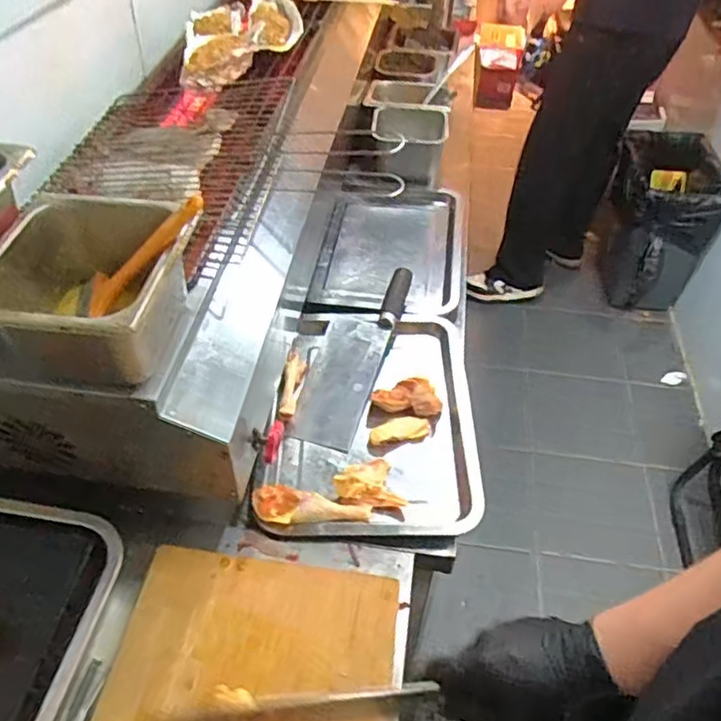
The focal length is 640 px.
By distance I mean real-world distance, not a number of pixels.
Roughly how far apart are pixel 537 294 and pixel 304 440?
140.0 centimetres

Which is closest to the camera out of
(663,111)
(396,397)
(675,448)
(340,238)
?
(396,397)

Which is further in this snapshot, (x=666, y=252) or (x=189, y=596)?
(x=666, y=252)

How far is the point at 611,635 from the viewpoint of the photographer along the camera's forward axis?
0.45m

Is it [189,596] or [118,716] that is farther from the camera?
[189,596]

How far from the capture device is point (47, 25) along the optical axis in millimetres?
1006

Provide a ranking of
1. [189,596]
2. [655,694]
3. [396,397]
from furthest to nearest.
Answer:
[396,397] → [189,596] → [655,694]

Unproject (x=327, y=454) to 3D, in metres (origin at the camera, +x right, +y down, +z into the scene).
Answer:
(-0.041, 0.115, 0.782)

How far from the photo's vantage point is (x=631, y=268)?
74.90 inches

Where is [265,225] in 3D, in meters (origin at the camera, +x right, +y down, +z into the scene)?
(-0.116, -0.166, 0.780)

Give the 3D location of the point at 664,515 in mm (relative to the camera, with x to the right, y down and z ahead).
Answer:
(719, 368, 1518)

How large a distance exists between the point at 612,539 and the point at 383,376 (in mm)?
944

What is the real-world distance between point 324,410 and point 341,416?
2.7cm

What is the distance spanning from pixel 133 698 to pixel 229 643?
9.4 cm

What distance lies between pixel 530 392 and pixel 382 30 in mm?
1010

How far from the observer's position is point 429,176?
1.20 metres

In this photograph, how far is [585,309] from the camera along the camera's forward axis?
200.5 cm

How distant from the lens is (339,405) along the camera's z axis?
32.43 inches

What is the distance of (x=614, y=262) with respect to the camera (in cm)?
188.5

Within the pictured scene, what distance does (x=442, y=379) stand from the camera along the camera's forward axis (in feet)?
2.87

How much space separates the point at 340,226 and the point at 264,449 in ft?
1.82

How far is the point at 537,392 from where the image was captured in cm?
181.4

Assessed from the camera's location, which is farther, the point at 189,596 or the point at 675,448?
the point at 675,448
